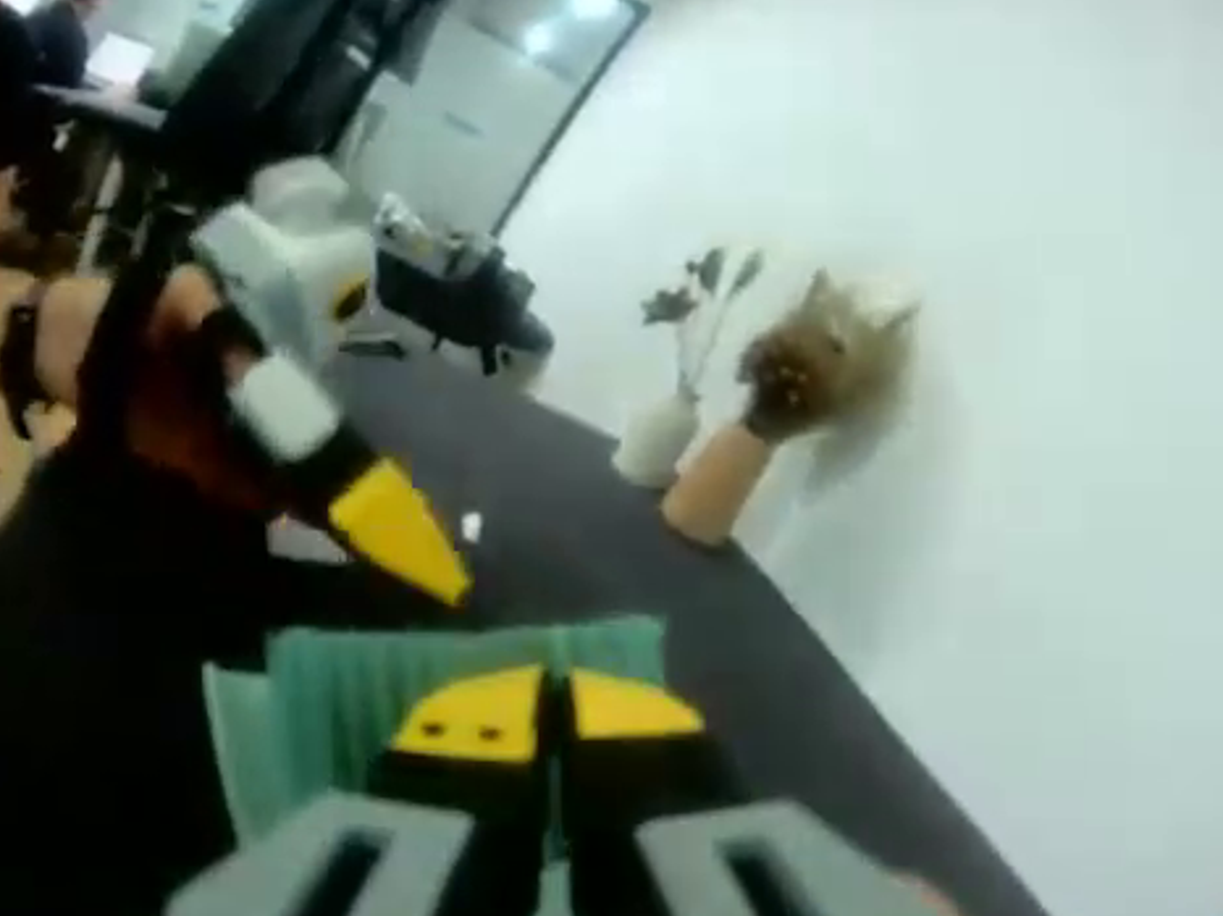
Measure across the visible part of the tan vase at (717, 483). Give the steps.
True size ~ 7.5 cm
Endpoints: (689, 465), (744, 501)
Size in pixels = sqrt((744 - 689)**2 + (501 - 465)**2) = 66 px
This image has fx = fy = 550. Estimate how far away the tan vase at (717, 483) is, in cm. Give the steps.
Depth = focal length * true size / size in pixels = 550 * 7.5 / 66 = 62.5 cm
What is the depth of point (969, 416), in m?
0.48
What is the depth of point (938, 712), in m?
0.38
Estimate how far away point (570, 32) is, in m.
2.20
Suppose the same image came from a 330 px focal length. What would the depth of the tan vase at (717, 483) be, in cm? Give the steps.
Depth = focal length * true size / size in pixels = 330 * 7.5 / 66 = 37.5 cm
